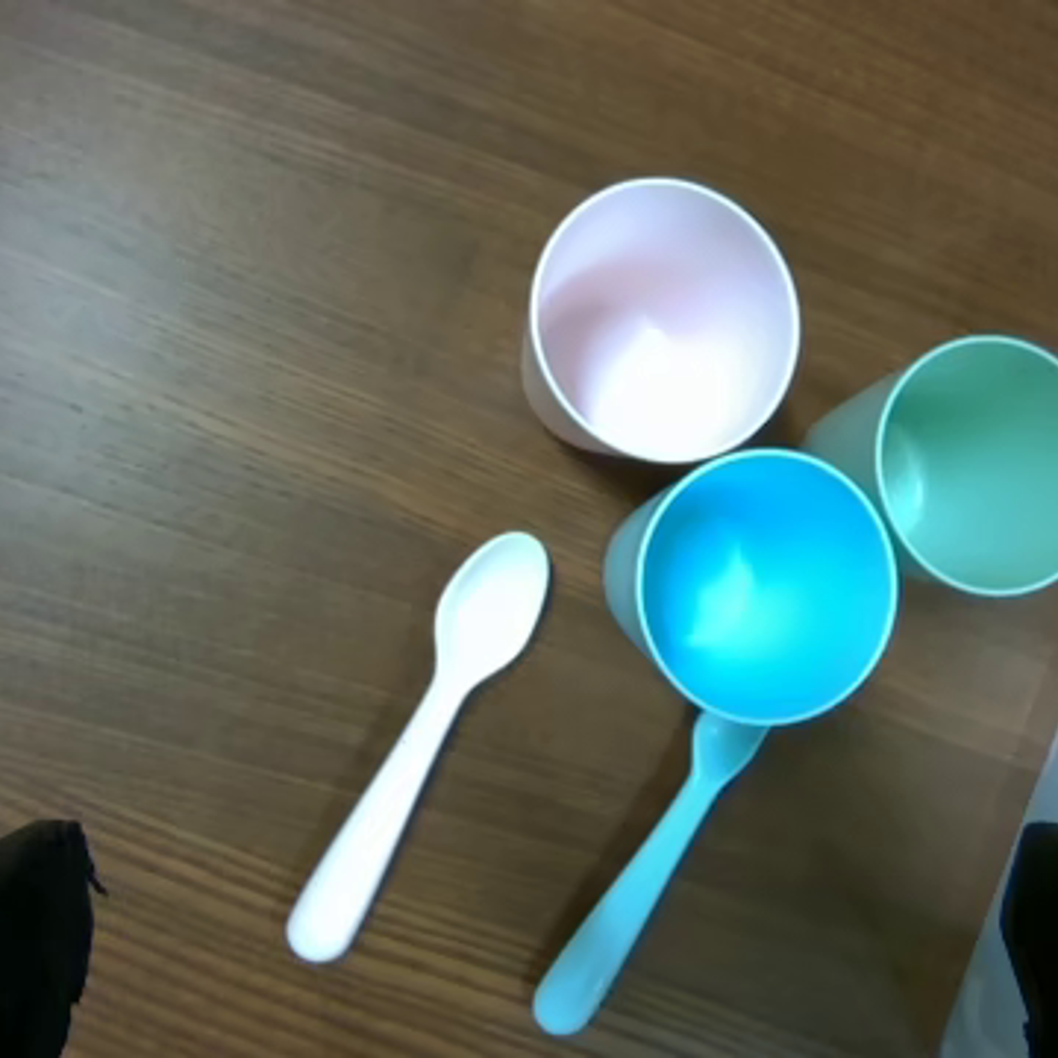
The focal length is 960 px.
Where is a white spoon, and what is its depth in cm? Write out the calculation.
Position in the image: (489, 606)
Edge pixels: (314, 959), (525, 536)
Size in pixels = sqrt((525 - 314)^2 + (959 - 536)^2) = 473 px
True size: about 15.8 cm
Depth = focal length * true size / size in pixels = 960 * 15.8 / 473 = 32.1 cm
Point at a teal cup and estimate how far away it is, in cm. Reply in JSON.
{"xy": [974, 445], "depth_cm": 33.4}
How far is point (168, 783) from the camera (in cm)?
31.5
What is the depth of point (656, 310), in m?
0.335
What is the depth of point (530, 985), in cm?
33.4
